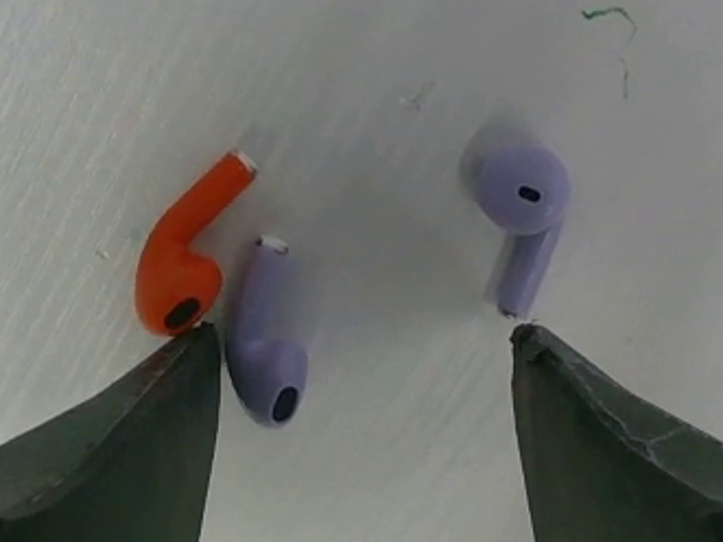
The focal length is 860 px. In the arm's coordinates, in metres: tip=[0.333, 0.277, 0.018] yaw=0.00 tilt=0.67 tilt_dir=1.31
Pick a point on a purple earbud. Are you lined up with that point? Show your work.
Purple earbud: at (267, 368)
Where the gripper would land if lowered straight down: (356, 327)
Offset right in the image ~ -0.017 m
Offset up in the image ~ -0.004 m
Image right, in the arm's axes = (cos(yaw), sin(yaw)) = (cos(0.00), sin(0.00)) = (1.000, 0.000)
Image up, in the arm's axes = (-sin(yaw), cos(yaw)) = (0.000, 1.000)
Move = offset right * image right + offset up * image up = -0.017 * (1.000, 0.000) + (-0.004) * (0.000, 1.000) = (-0.017, -0.004) m
Target = tip + move = (0.333, 0.277) + (-0.017, -0.004) = (0.316, 0.273) m
Distance to move = sqrt((-0.017)**2 + (-0.004)**2) = 0.017 m
Lined up (within 0.02 m)? 0.017 < 0.02, so yes
